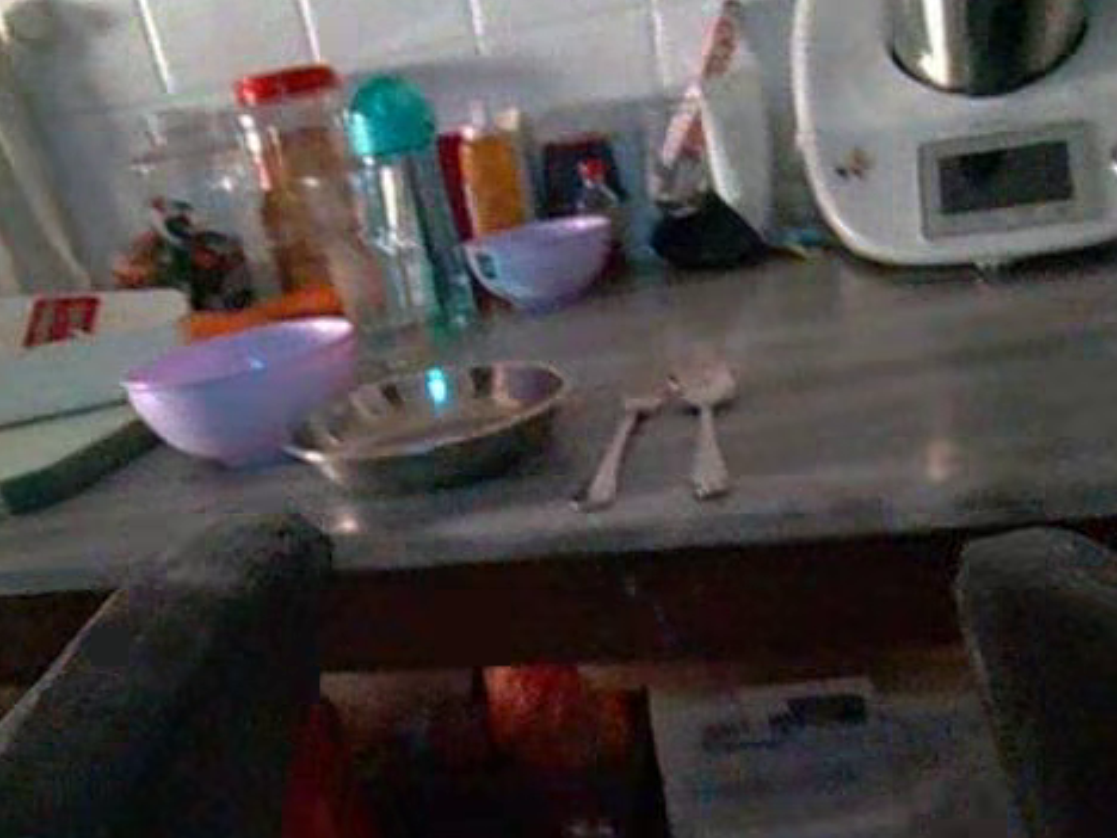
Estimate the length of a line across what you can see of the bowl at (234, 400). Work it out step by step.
Real size ≈ 12.0 cm
Endpoints: (147, 422), (353, 372)
Size in pixels = √((353 - 147)² + (422 - 372)²) = 212 px
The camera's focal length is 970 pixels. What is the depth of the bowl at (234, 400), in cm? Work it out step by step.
Depth = focal length · real size / size in pixels = 970 · 12.0 / 212 = 54.9 cm
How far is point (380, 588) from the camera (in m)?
0.458
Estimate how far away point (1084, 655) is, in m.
0.079
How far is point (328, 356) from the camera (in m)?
0.574
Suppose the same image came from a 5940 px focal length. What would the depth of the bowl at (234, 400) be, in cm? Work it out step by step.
Depth = focal length · real size / size in pixels = 5940 · 12.0 / 212 = 336.2 cm
